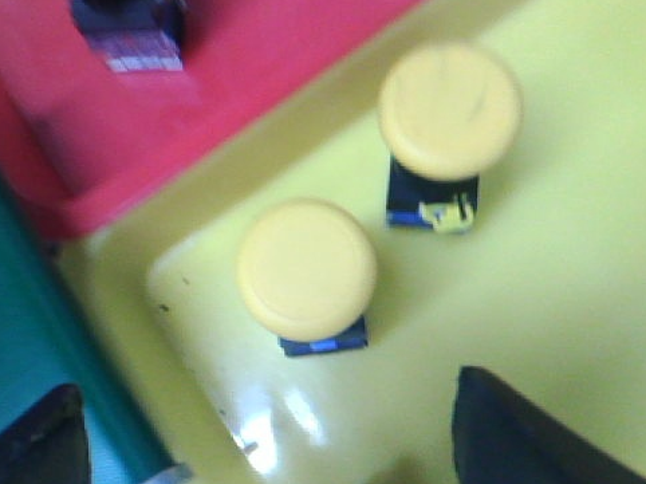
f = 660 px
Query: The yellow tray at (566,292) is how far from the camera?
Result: The depth is 9.3 inches.
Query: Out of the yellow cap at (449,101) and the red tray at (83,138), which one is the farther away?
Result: Farther: the red tray
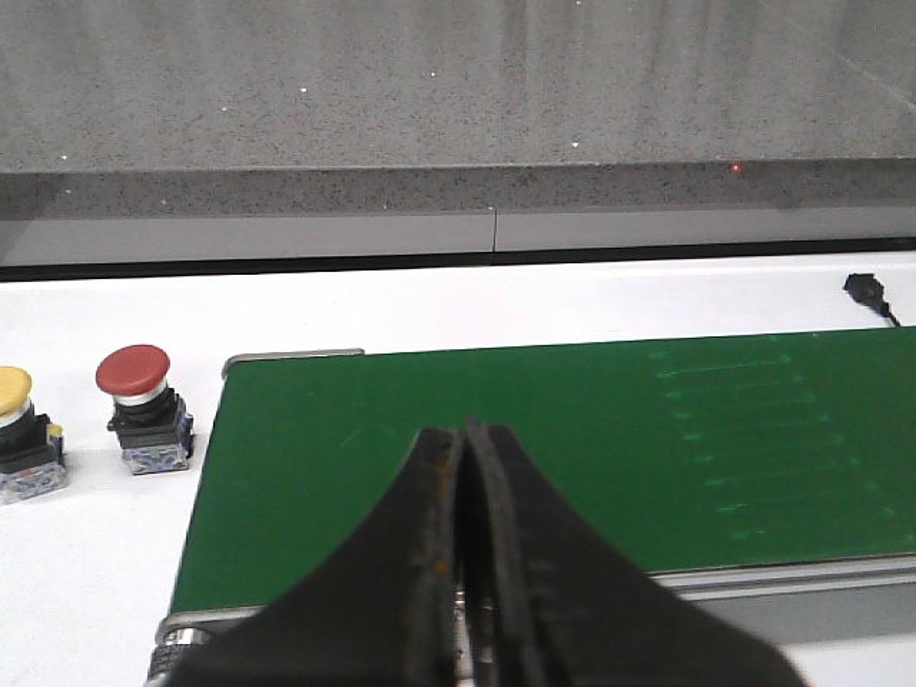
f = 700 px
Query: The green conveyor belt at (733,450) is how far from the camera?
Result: The depth is 13.8 inches.
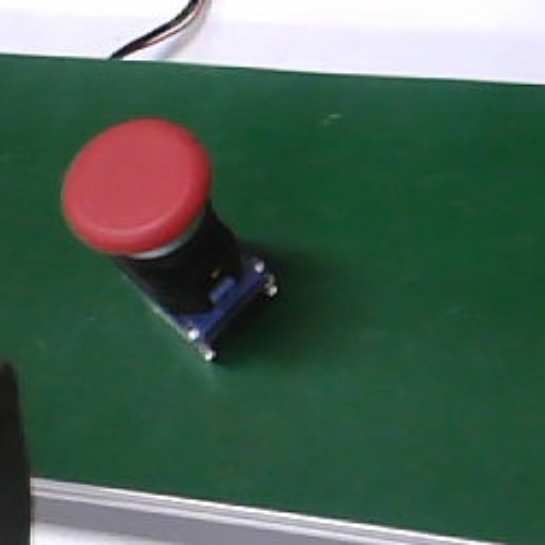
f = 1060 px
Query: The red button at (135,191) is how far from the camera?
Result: The depth is 9.8 inches.
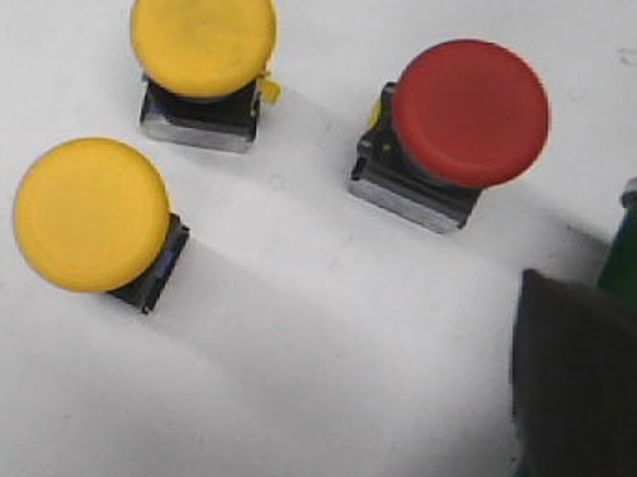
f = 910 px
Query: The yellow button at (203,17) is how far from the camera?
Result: The depth is 9.2 inches.
